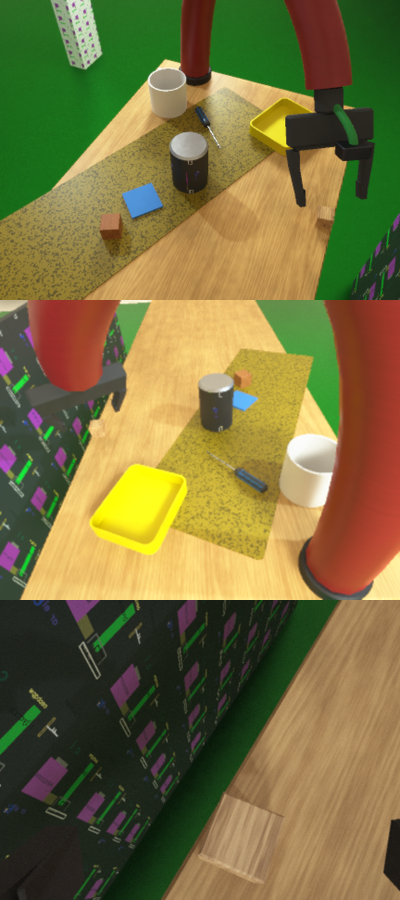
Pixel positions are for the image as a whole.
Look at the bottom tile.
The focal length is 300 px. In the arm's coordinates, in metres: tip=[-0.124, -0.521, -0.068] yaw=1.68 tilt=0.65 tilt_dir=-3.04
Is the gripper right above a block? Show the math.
Block: at (242, 838)
Where the gripper would land if lowered vertically: (229, 854)
Error right in the picture ≈ 0.006 m
Error up in the picture ≈ 0.006 m
Picture right, in the arm's axes = (cos(yaw), sin(yaw)) = (cos(1.68), sin(1.68)) = (-0.109, 0.994)
Picture up, in the arm's axes = (-sin(yaw), cos(yaw)) = (-0.994, -0.109)
Move = error right × picture right + error up × picture up = 0.006 × (-0.109, 0.994) + 0.006 × (-0.994, -0.109) = (-0.007, 0.005) m
New position = tip + move = (-0.124, -0.521) + (-0.007, 0.005) = (-0.131, -0.516) m
Length of the move = √((-0.007)² + 0.005²) = 0.009 m
Lined up (within 0.02 m)? 0.009 < 0.02, so yes
